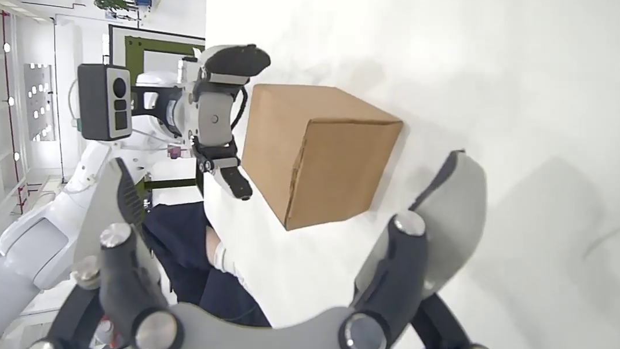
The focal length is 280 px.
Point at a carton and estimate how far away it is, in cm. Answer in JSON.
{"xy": [316, 151], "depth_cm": 17.3}
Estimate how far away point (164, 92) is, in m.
0.306
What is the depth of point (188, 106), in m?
0.284
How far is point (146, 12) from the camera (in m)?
5.014
